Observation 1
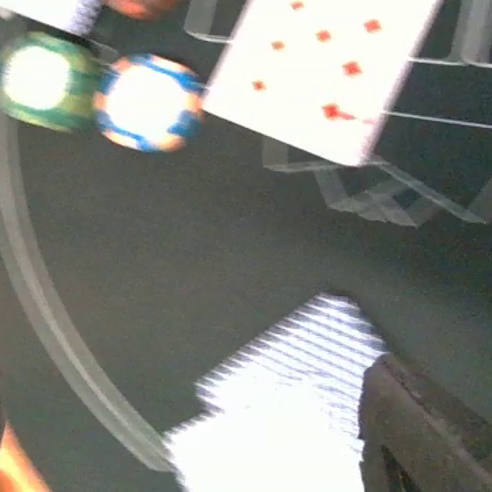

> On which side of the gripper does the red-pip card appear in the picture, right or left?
Right
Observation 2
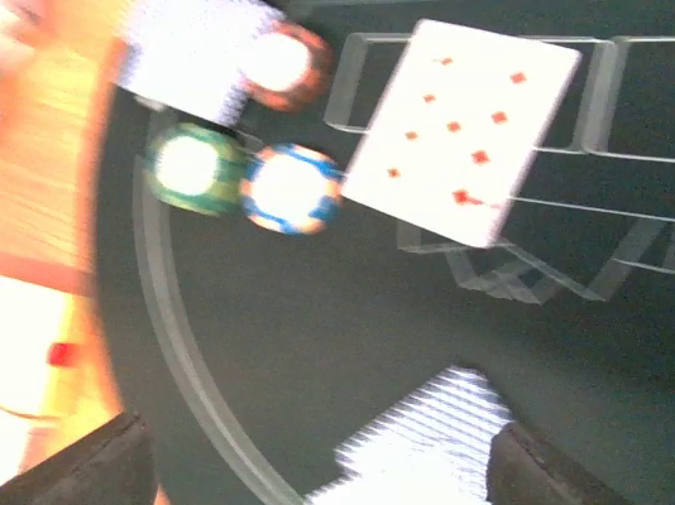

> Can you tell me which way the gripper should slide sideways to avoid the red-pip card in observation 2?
Left
